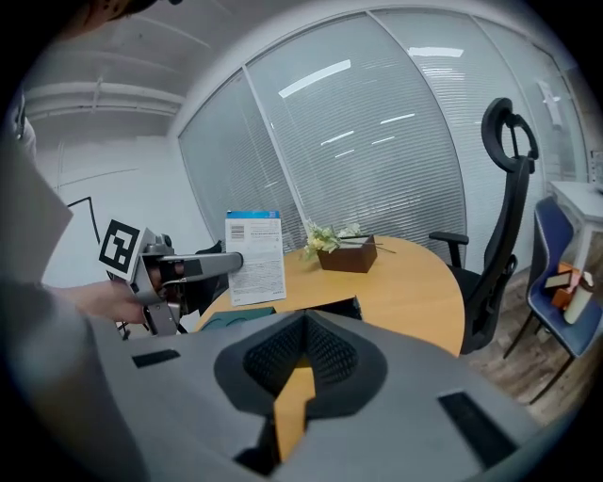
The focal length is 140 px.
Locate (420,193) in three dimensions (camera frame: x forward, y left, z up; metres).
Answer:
(0.694, -0.709, 0.283)

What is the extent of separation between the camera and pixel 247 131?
0.913 metres

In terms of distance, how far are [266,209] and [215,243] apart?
0.829 metres

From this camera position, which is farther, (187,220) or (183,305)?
(187,220)

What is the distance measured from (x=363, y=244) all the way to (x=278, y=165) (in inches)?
32.54

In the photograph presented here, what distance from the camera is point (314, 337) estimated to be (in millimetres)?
84

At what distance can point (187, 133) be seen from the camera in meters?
1.083

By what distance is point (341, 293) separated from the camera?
41.1cm

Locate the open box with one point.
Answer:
(346, 306)

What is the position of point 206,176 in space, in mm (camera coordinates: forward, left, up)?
(1181, 953, 630)

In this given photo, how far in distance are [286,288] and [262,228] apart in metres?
0.400

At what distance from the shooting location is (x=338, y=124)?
72.1 cm

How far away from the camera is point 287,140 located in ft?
2.800

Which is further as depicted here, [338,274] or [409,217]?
[409,217]

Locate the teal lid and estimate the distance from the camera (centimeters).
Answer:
(228, 321), 33.9 centimeters

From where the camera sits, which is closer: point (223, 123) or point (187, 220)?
point (223, 123)

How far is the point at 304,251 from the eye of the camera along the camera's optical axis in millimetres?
588

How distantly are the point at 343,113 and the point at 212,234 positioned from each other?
1.625 m

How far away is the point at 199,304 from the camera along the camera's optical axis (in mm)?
181
